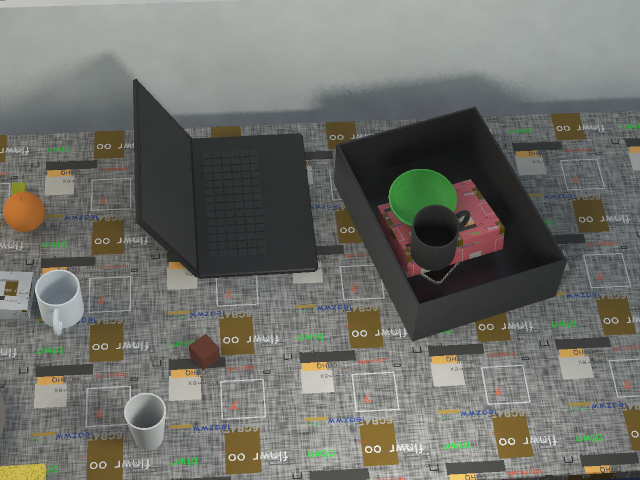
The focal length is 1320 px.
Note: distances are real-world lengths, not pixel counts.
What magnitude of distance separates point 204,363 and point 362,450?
1.070 ft

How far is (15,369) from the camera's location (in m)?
2.387

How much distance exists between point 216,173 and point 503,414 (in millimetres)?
755

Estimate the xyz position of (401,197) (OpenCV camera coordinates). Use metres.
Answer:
(0.157, -0.082, 2.540)

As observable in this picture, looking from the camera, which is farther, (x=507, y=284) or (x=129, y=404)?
(x=507, y=284)

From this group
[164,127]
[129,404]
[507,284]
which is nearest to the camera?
[129,404]

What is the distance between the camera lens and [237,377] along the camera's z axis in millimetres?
2394

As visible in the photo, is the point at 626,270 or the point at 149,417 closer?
the point at 149,417

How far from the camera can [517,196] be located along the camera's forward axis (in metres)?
2.554

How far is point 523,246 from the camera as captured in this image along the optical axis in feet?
8.486

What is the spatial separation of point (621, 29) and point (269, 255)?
0.865 metres

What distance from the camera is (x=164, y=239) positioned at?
2.418 metres

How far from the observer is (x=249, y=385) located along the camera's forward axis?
2.386 metres

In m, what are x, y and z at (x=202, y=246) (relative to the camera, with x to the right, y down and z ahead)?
(-0.227, 0.013, 2.548)

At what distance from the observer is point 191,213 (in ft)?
8.438

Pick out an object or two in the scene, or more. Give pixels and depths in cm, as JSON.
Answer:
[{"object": "mug", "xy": [436, 234], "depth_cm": 247.0}, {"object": "laptop", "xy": [222, 197], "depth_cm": 261.8}]

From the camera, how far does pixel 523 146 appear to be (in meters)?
2.741

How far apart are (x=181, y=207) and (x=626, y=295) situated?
34.32 inches
